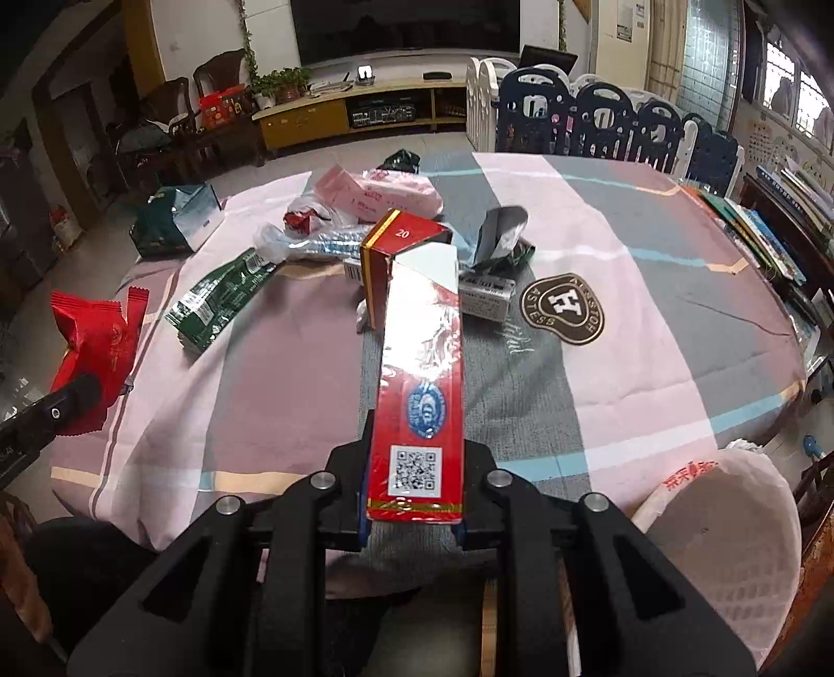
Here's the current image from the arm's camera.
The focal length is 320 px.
grip width for the red cigarette carton @ (x=419, y=364) (cm): 2.2
more remote of the green packet @ (x=219, y=299) and the red cigarette carton @ (x=419, y=364): green packet
estimated 3D distance, the long white box @ (x=487, y=291) to the pink packet @ (x=385, y=192) (cm): 16.3
camera range to the pink packet @ (x=385, y=192) (cm): 30.5
